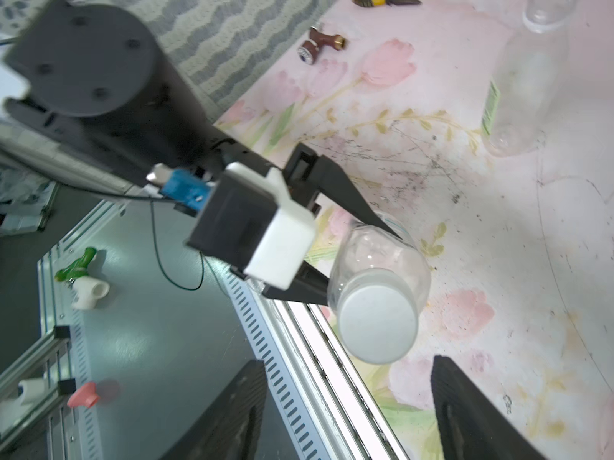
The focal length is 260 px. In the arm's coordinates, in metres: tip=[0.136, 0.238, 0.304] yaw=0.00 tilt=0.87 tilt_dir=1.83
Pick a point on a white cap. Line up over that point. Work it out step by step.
White cap: pixel (375, 314)
Spot straight below the gripper: (365, 362)
Gap right in the image ≈ 0.008 m
Gap up in the image ≈ 0.019 m
Image right, in the arm's axes = (cos(yaw), sin(yaw)) = (cos(0.00), sin(0.00)) = (1.000, 0.000)
Image up, in the arm's axes = (-sin(yaw), cos(yaw)) = (0.000, 1.000)
Move = gap right × image right + gap up × image up = 0.008 × (1.000, 0.000) + 0.019 × (0.000, 1.000) = (0.008, 0.019) m
New position = tip + move = (0.136, 0.238) + (0.008, 0.019) = (0.144, 0.257) m
Length of the move = √(0.008² + 0.019²) = 0.021 m
Lined up to begin with (within 0.02 m)? 0.021 ≥ 0.02, so no
